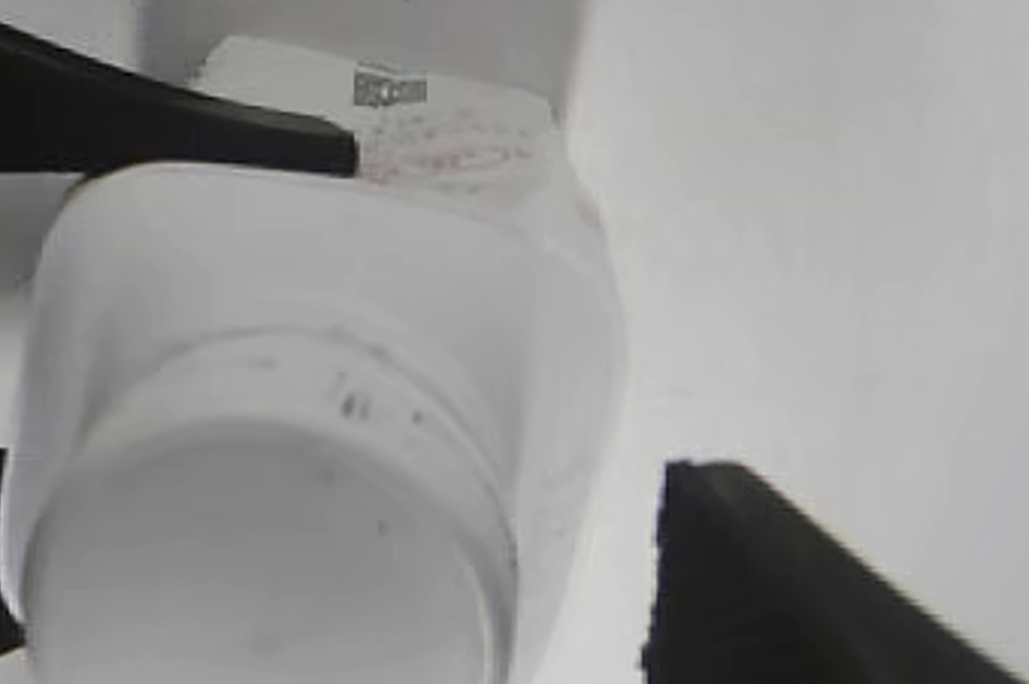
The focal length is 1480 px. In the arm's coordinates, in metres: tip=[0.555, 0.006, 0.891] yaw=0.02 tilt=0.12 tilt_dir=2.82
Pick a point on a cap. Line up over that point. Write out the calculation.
Cap: at (261, 643)
Spot straight below the gripper: (298, 580)
Offset right in the image: about -0.002 m
Offset up in the image: about 0.001 m
Image right, in the arm's axes = (cos(yaw), sin(yaw)) = (cos(0.02), sin(0.02)) = (1.000, 0.020)
Image up, in the arm's axes = (-sin(yaw), cos(yaw)) = (-0.020, 1.000)
Move = offset right * image right + offset up * image up = -0.002 * (1.000, 0.020) + 0.001 * (-0.020, 1.000) = (-0.002, 0.001) m
New position = tip + move = (0.555, 0.006) + (-0.002, 0.001) = (0.553, 0.007) m
Distance to move = sqrt((-0.002)^2 + 0.001^2) = 0.002 m
Lined up before the move (within 0.02 m)? 0.002 < 0.02, so yes
